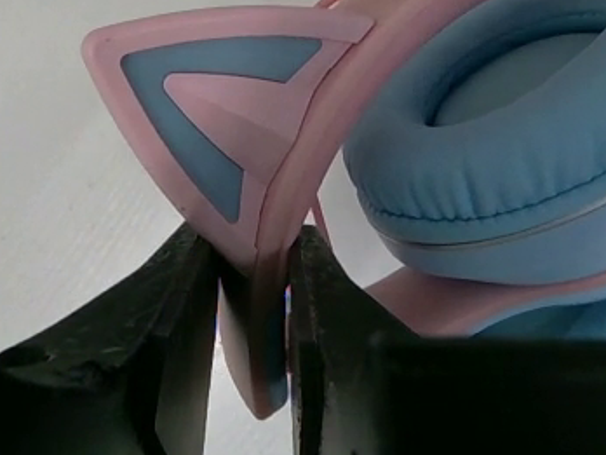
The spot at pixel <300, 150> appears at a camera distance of 0.126 metres.
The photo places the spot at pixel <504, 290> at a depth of 0.153 metres.
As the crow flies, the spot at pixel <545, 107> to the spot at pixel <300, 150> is 0.050 metres.
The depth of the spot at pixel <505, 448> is 0.033 metres.
